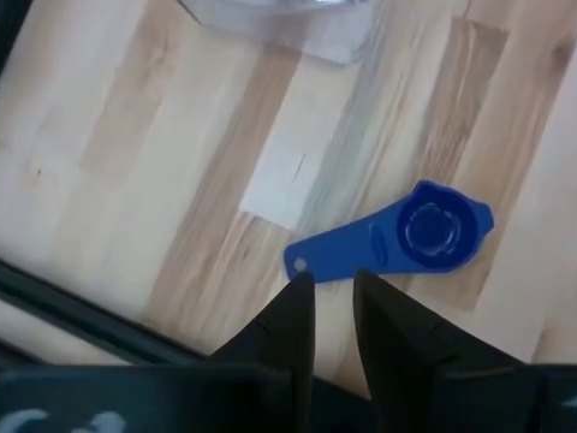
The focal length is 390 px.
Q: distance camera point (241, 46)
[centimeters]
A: 29 centimeters
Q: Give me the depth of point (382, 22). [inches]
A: 11 inches
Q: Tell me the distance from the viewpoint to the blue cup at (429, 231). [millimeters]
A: 247 millimeters
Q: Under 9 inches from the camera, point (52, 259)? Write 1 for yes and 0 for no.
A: 0
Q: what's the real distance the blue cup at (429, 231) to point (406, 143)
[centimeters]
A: 7 centimeters
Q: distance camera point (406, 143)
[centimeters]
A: 27 centimeters
